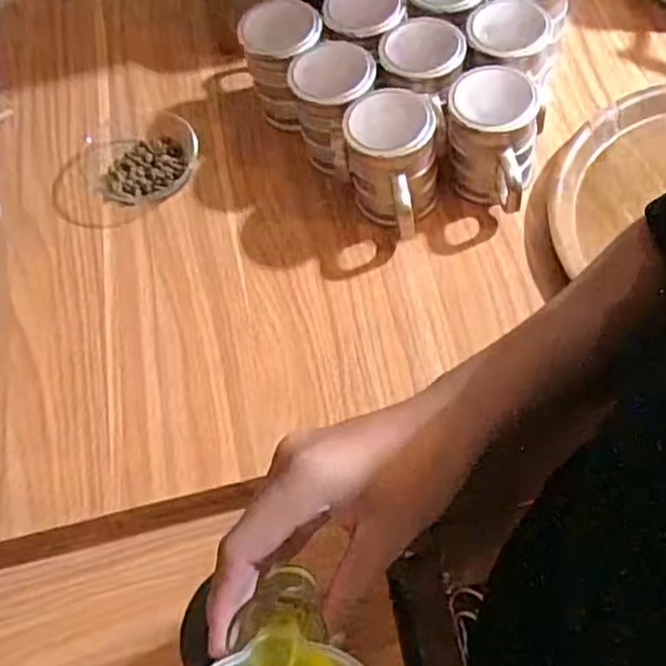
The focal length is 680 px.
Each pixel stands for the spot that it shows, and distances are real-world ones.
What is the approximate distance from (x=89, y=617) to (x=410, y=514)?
30.5 centimetres

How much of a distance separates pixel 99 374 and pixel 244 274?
5.55 inches

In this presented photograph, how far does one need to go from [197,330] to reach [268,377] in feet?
0.250

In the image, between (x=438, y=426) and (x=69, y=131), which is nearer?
(x=438, y=426)

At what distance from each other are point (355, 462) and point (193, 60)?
0.578 m

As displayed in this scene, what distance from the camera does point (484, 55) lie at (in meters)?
0.554

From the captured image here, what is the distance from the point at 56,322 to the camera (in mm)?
602

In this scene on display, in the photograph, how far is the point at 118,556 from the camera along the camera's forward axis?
1.727 ft

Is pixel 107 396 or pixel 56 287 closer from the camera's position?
pixel 107 396

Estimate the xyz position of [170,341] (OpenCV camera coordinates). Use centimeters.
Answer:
(-12.8, 0.9, 57.6)

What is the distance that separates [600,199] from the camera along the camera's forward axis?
0.556 m

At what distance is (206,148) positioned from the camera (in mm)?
661

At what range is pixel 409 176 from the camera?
1.800 ft

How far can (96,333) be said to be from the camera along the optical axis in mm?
591

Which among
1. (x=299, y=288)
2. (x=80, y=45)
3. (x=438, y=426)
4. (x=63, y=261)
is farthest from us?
(x=80, y=45)

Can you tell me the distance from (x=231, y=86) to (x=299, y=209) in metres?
0.165

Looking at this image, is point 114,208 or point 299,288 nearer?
point 299,288

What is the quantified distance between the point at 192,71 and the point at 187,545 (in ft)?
1.566

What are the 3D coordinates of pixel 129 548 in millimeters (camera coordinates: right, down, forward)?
(-150, 164, 527)

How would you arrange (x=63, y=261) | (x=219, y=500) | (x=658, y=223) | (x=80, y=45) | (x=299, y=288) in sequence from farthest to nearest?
1. (x=80, y=45)
2. (x=63, y=261)
3. (x=299, y=288)
4. (x=219, y=500)
5. (x=658, y=223)

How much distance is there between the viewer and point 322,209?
0.617 metres

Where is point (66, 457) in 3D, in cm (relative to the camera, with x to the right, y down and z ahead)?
(-19.7, 9.6, 54.0)

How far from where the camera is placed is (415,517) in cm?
32.7
